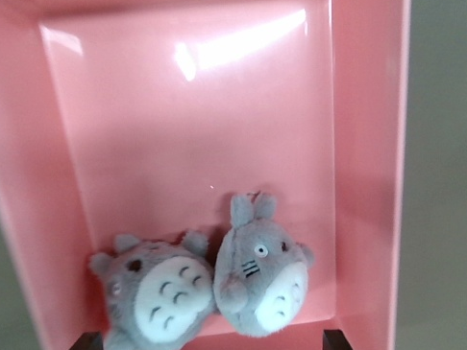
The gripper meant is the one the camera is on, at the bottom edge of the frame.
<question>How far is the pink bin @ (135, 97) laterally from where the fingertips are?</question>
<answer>left 0.068 m</answer>
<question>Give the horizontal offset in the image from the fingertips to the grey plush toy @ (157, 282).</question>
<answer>left 0.050 m</answer>
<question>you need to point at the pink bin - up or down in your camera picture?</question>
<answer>up</answer>
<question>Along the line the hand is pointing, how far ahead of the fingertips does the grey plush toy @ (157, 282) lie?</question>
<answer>around 0.120 m</answer>
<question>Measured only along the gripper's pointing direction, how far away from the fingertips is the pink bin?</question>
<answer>around 0.144 m</answer>
